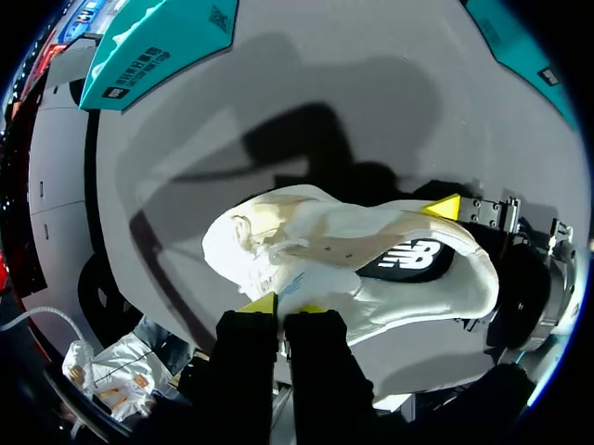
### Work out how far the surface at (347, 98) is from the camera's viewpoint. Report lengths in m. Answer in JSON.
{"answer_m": 0.173}

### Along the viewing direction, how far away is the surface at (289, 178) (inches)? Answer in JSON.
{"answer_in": 8.5}

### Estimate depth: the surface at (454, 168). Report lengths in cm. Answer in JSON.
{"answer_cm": 15.1}

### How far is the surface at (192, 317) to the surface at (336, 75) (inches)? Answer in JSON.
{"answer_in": 19.0}

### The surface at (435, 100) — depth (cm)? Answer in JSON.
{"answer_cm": 13.9}

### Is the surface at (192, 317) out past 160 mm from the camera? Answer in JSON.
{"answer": true}

